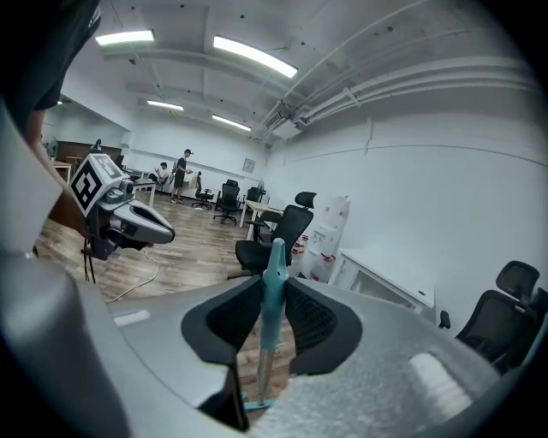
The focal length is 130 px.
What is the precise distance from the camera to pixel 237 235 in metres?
2.69

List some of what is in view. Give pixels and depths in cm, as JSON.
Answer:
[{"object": "teal broom", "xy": [272, 278], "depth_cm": 9.5}]

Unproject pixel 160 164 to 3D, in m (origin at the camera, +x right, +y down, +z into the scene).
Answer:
(-3.980, -1.811, 3.510)

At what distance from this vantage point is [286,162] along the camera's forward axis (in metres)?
3.60

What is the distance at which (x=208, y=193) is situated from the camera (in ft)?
14.06

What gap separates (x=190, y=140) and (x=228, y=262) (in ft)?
15.51

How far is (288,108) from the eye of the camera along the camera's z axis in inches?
95.82

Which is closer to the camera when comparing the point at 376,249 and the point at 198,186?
the point at 376,249

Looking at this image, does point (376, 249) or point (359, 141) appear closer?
point (376, 249)

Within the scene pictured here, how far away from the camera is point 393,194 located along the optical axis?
114.1 cm

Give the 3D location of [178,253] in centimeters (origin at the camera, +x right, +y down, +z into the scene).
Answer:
(-126.1, 50.3, 145.4)

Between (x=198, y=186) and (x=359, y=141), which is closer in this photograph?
(x=359, y=141)

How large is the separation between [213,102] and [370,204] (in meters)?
4.57

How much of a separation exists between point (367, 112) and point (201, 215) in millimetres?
4251

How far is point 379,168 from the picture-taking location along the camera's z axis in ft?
4.30

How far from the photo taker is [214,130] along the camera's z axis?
13.413 feet

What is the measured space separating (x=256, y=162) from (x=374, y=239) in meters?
4.85

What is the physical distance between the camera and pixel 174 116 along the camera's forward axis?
3.35 m
